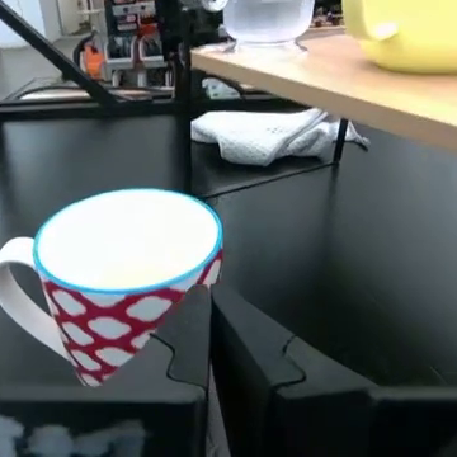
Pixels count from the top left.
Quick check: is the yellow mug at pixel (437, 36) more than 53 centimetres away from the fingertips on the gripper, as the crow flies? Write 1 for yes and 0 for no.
0
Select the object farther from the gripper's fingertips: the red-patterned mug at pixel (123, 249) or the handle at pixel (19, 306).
handle
